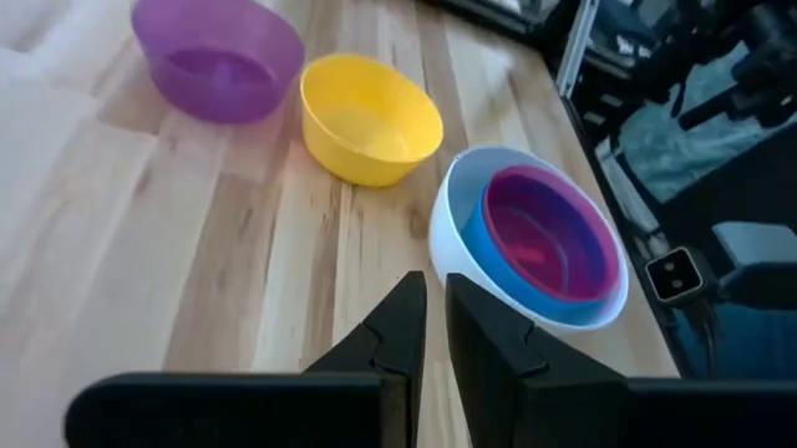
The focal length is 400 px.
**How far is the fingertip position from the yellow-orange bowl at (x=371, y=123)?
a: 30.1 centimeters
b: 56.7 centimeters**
a: 30.1 centimeters

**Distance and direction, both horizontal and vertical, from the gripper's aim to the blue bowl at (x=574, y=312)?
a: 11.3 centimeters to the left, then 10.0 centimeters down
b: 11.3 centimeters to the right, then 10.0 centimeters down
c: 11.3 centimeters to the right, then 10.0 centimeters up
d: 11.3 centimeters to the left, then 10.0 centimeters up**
b: 11.3 centimeters to the right, then 10.0 centimeters down

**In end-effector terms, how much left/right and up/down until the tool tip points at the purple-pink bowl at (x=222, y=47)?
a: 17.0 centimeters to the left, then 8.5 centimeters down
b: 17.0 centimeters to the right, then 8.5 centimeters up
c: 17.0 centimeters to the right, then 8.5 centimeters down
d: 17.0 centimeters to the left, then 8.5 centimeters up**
d: 17.0 centimeters to the left, then 8.5 centimeters up

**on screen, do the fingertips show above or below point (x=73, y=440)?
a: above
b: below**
a: above

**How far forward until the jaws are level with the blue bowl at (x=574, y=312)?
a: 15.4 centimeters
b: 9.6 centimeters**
a: 15.4 centimeters

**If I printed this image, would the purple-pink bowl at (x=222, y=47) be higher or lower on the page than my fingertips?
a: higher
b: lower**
a: higher

